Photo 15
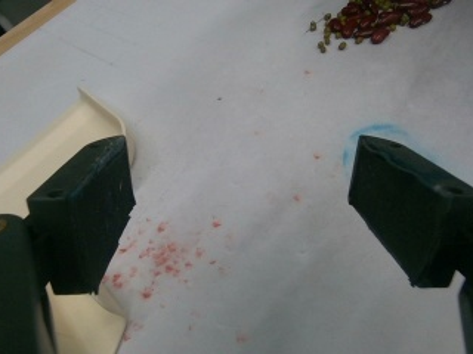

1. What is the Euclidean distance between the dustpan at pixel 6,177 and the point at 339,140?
roughly 9.3 inches
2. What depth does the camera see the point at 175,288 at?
roughly 6.4 inches
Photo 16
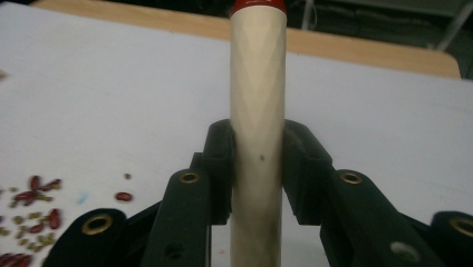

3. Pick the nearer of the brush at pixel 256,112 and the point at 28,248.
the brush at pixel 256,112
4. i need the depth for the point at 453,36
roughly 52.5 inches
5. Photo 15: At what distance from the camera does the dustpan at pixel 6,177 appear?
roughly 9.1 inches
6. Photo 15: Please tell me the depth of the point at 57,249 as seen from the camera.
roughly 2.9 inches
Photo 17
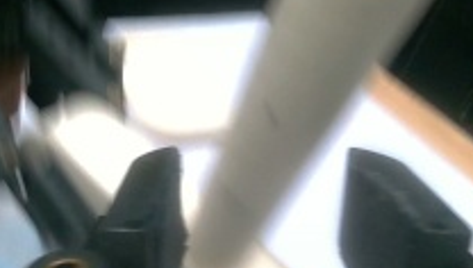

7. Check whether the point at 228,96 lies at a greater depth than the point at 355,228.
yes
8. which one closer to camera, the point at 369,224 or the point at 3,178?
the point at 369,224
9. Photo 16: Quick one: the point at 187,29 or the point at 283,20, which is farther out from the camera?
the point at 187,29
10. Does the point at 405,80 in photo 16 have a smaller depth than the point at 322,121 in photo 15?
no
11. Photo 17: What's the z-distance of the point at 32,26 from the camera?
roughly 7.4 inches
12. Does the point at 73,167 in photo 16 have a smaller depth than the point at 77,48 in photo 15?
yes
